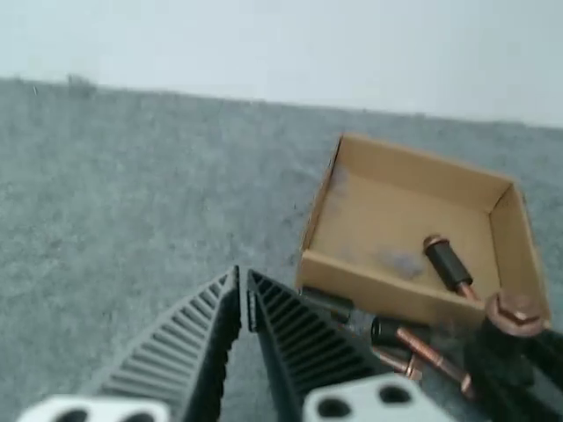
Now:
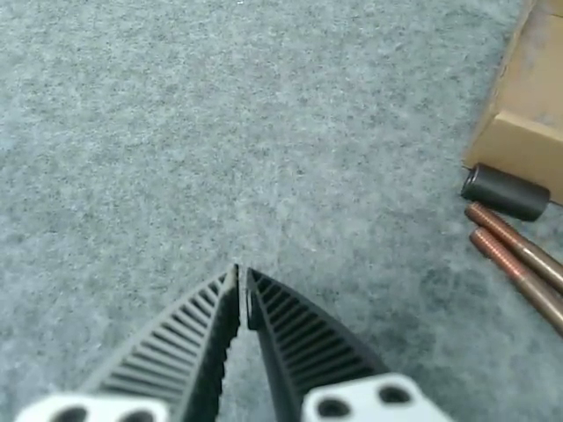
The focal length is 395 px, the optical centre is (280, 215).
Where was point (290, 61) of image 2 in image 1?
[162, 214]
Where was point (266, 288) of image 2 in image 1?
on the gripper
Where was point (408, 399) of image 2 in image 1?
on the gripper
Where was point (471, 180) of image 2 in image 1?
hidden
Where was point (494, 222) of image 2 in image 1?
hidden
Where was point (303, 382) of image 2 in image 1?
on the gripper
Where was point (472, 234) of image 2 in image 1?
hidden
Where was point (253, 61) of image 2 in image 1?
[130, 216]
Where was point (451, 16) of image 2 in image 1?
[283, 175]
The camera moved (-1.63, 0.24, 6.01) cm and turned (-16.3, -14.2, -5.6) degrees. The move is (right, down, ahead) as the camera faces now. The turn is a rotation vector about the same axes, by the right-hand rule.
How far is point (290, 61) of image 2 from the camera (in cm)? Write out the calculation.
Match in image 1: (162, 214)
Lens distortion: small
Without the rotation = (162, 214) rotated by (16.3, 14.2, 5.6) degrees = (267, 94)
Parallax in y = 94 − 61 = 33 px
Pixels from centre = 94 − 215 = -121 px
Depth = (focal length × move down − pixels from centre × move ahead) / parallax = (395 × 0.24 − (-121) × 6.01) / 33 = (94.8 − (-727.21)) / 33 = 822.01 / 33 = 24.9 cm
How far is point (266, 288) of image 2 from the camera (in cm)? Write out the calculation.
Match in image 1: it moves with the camera, so can't triangulate
Depth by eye ≈ 12.4 cm
